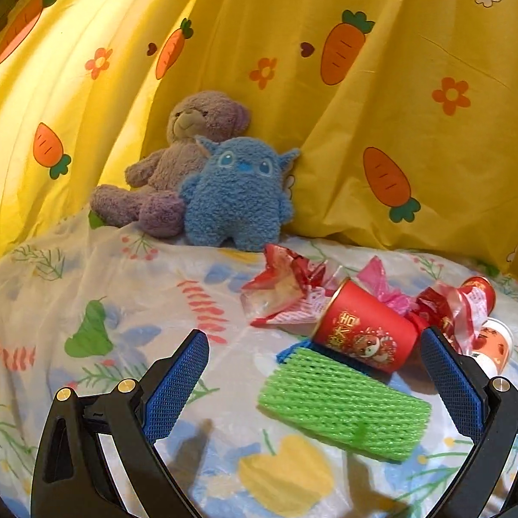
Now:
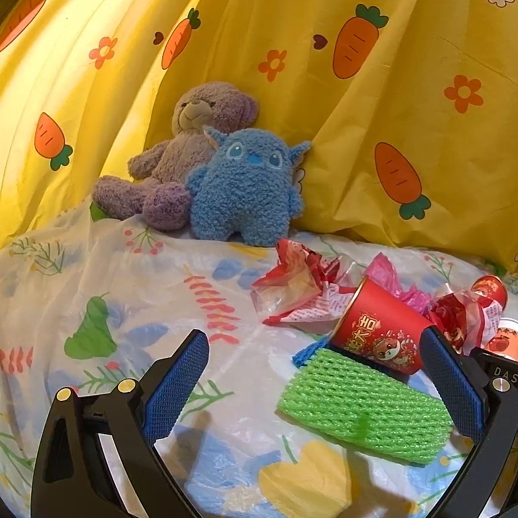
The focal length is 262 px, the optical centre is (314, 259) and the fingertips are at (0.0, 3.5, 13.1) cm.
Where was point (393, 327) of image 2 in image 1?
[372, 324]
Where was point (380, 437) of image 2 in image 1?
[354, 432]
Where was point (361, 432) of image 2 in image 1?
[335, 427]
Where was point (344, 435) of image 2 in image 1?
[319, 429]
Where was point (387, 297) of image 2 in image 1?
[368, 297]
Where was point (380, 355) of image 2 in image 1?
[360, 351]
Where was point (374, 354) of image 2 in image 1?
[355, 351]
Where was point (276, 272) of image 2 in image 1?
[264, 276]
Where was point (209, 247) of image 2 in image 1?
[201, 252]
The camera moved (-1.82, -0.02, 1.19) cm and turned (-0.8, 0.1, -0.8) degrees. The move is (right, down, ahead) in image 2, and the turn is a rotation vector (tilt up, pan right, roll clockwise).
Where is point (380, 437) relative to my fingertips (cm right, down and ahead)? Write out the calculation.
In image 1: (354, 432)
Lens distortion: too large to triangulate
Depth by eye ≈ 14.1 cm
Right of the camera ≈ 4.4 cm
Down from the camera ≈ 11.8 cm
From the fingertips = (right, down, depth) − fingertips = (4.4, 11.8, 14.1) − (0.0, 3.5, 13.1) = (4.4, 8.3, 1.0) cm
Would the fingertips close on that exact spot? no
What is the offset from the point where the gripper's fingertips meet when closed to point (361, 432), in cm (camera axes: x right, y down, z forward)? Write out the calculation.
In image 1: (335, 427)
Lens distortion: too large to triangulate
Depth by eye ≈ 14.5 cm
Right of the camera ≈ 3.1 cm
Down from the camera ≈ 11.5 cm
From the fingertips = (right, down, depth) − fingertips = (3.1, 11.5, 14.5) − (0.0, 3.5, 13.1) = (3.1, 8.0, 1.4) cm
Would the fingertips close on that exact spot? no
